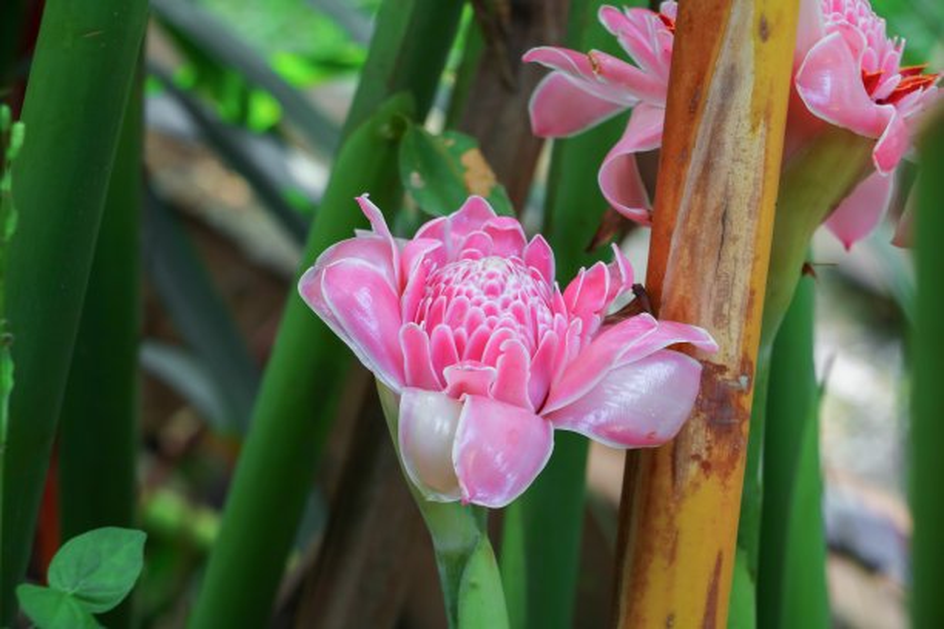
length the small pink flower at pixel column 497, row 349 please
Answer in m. 0.129 metres
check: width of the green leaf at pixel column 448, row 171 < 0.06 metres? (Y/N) Y
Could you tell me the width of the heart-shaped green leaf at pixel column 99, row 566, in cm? 2.7 centimetres
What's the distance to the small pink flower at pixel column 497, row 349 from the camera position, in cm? 58.8 centimetres
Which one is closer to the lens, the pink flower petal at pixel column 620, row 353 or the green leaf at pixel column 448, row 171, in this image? the pink flower petal
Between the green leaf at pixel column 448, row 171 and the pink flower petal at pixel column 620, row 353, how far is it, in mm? 232 millimetres
